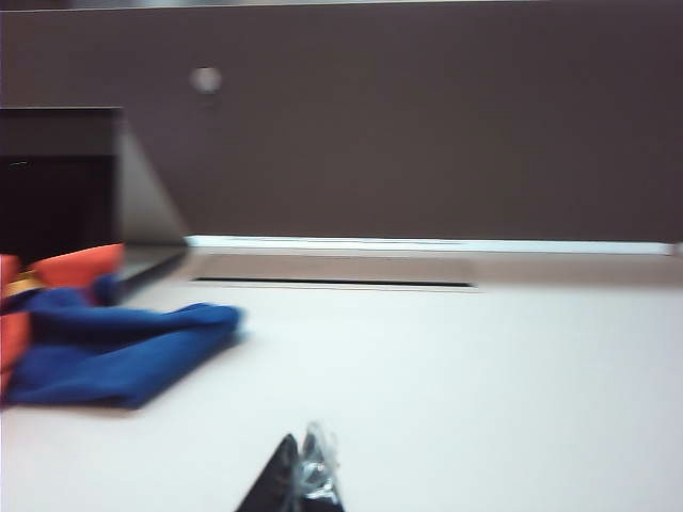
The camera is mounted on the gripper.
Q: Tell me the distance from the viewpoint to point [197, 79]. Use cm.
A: 68.3 cm
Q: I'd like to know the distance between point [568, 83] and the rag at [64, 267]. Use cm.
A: 69.4 cm
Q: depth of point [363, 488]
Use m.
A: 0.322 m
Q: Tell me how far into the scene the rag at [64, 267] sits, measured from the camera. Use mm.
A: 615 mm
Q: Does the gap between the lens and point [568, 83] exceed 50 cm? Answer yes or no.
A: yes
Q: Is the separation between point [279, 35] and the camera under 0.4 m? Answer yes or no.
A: no
